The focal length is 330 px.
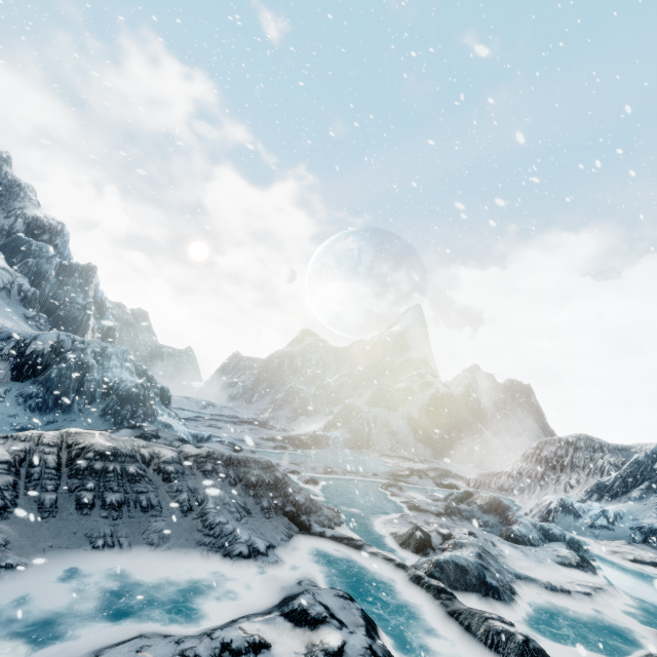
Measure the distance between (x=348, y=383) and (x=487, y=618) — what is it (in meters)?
61.0

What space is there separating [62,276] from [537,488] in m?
45.3

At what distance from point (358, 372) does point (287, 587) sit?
6382 cm

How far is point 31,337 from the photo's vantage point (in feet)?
58.7

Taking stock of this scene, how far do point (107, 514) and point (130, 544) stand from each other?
35.5 inches

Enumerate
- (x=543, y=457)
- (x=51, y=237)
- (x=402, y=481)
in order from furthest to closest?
(x=51, y=237) → (x=543, y=457) → (x=402, y=481)

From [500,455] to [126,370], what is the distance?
4842 centimetres

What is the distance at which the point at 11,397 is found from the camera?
15750 millimetres

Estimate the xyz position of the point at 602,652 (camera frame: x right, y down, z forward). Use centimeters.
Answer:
(506, 598, 607)

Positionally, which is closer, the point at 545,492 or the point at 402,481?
the point at 402,481

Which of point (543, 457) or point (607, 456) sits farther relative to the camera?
point (543, 457)

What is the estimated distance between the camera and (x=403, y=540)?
29.5 feet

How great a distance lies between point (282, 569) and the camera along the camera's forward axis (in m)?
6.58

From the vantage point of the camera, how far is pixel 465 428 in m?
47.4

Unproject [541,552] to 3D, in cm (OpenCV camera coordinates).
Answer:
(671, 706, 1034)

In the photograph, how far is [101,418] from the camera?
57.9 ft

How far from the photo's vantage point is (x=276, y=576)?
6207 millimetres

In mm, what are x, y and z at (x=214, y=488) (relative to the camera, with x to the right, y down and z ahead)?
(-3016, 4206, 8656)

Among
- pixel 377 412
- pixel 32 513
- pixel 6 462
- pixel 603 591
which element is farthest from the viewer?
pixel 377 412

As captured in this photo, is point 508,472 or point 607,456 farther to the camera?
point 508,472

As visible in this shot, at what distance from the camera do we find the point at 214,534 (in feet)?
22.8

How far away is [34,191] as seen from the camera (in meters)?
37.1

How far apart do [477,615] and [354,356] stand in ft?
236
